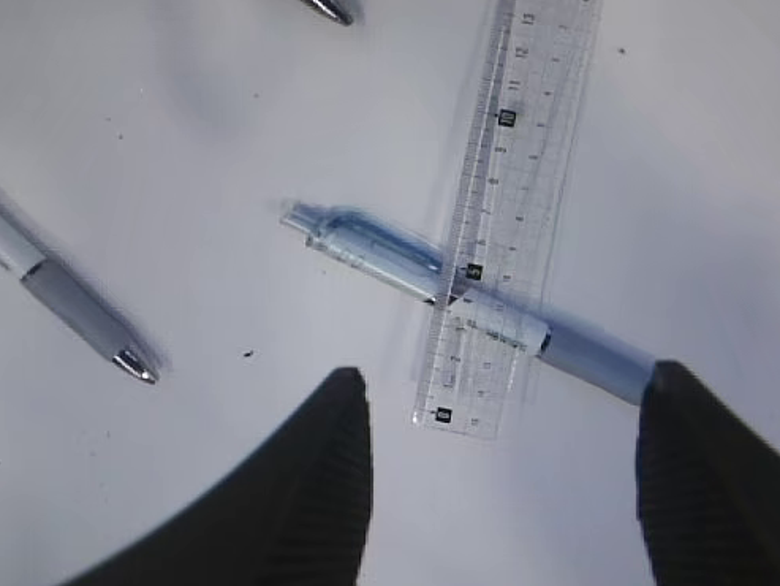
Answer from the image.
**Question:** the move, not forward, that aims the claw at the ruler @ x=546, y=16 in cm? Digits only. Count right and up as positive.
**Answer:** [+1.7, +3.3]

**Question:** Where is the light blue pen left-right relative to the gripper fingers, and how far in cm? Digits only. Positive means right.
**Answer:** -3.1

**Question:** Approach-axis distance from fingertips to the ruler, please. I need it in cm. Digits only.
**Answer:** 13.6

